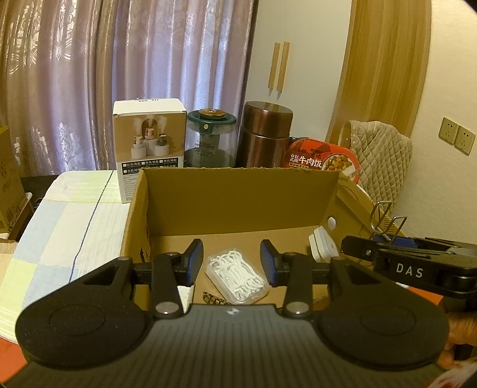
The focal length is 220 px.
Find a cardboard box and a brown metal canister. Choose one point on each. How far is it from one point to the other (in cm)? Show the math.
Cardboard box: pixel (163, 115), depth ≈ 35.0 cm
Brown metal canister: pixel (265, 126), depth ≈ 43.7 cm
Offset across the image ≈ 18.5 cm
Depth offset = 43.7 - 35.0 = 8.7 cm
Total distance = √(offset across the image² + depth offset²) = √(18.5² + 8.7²) = 20.4 cm
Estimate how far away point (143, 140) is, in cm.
36.0
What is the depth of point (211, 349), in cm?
4.4
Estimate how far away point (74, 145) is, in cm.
113.4
